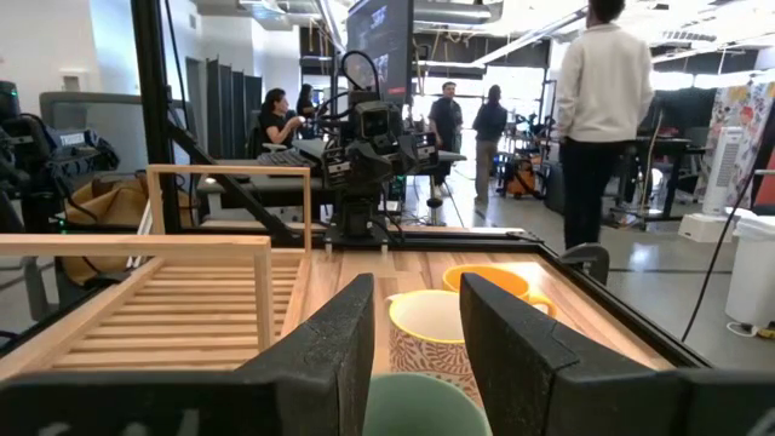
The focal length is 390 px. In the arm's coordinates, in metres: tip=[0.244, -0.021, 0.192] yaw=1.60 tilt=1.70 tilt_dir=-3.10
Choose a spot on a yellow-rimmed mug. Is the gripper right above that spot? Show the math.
Yellow-rimmed mug: at (429, 353)
Where the gripper would land: below the picture
Offset right in the picture ≈ 0.026 m
Offset up in the picture ≈ 0.140 m
Picture right, in the arm's axes = (cos(yaw), sin(yaw)) = (cos(1.60), sin(1.60)) = (-0.029, 1.000)
Picture up, in the arm's axes = (-sin(yaw), cos(yaw)) = (-1.000, -0.029)
Move = offset right × picture right + offset up × picture up = 0.026 × (-0.029, 1.000) + 0.140 × (-1.000, -0.029) = (-0.141, 0.022) m
New position = tip + move = (0.244, -0.021) + (-0.141, 0.022) = (0.103, 0.001) m
Length of the move = √((-0.141)² + 0.022²) = 0.143 m
Lined up (within 0.02 m)? 0.143 ≥ 0.02, so no
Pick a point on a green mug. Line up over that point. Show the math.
Green mug: at (418, 406)
Where the gripper would land: below the picture
Offset right in the picture ≈ 0.018 m
Offset up in the picture ≈ 0.118 m
Picture right, in the arm's axes = (cos(yaw), sin(yaw)) = (cos(1.60), sin(1.60)) = (-0.029, 1.000)
Picture up, in the arm's axes = (-sin(yaw), cos(yaw)) = (-1.000, -0.029)
Move = offset right × picture right + offset up × picture up = 0.018 × (-0.029, 1.000) + 0.118 × (-1.000, -0.029) = (-0.119, 0.015) m
New position = tip + move = (0.244, -0.021) + (-0.119, 0.015) = (0.125, -0.006) m
Length of the move = √((-0.119)² + 0.015²) = 0.120 m
Already lined up (within 0.02 m)? 0.120 ≥ 0.02, so no
